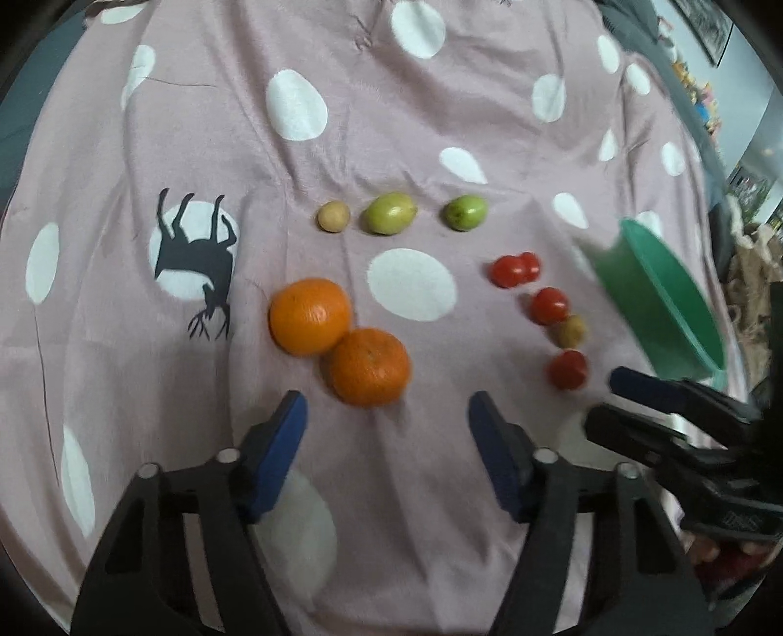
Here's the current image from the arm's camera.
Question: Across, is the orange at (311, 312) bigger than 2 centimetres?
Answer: yep

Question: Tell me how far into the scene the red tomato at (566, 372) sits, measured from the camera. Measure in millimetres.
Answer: 182

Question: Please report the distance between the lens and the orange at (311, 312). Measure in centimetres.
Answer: 14.9

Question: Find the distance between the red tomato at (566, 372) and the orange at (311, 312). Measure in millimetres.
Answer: 171

